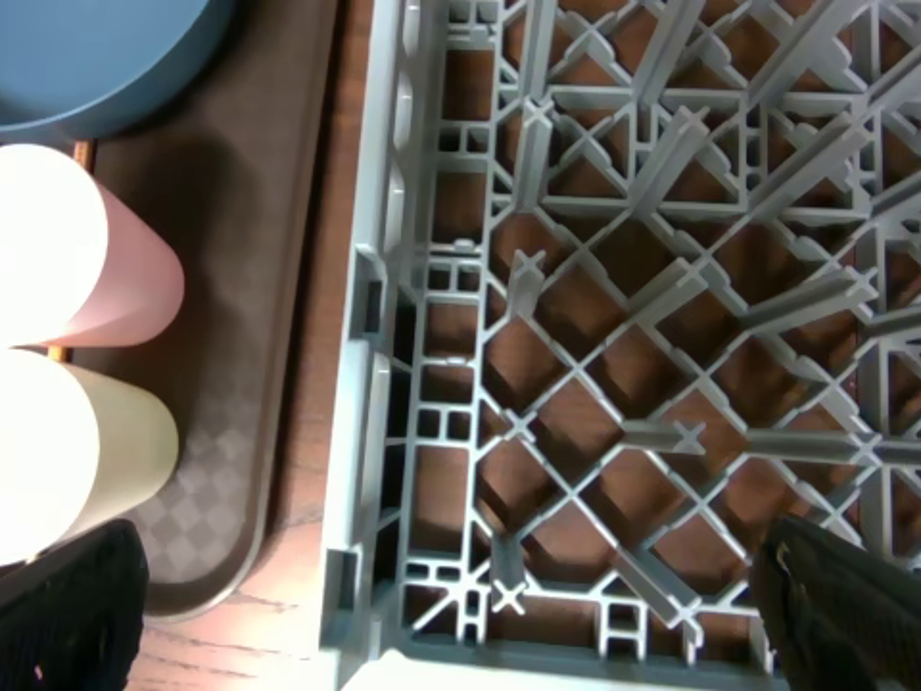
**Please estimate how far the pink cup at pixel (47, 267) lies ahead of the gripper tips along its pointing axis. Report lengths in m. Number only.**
0.145

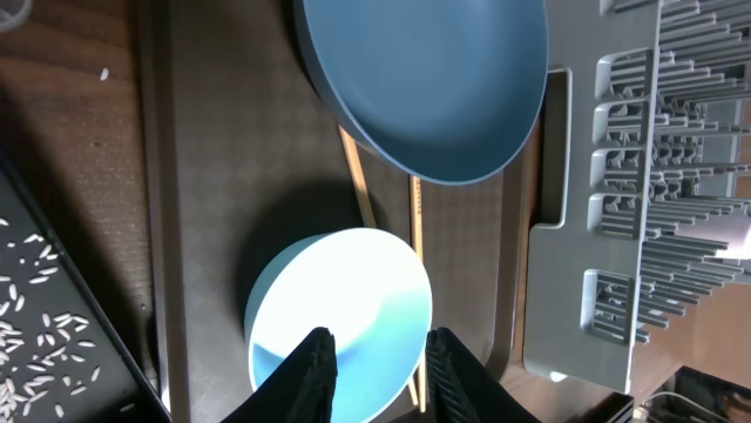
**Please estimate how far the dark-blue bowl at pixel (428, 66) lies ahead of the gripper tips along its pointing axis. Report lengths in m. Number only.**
0.234

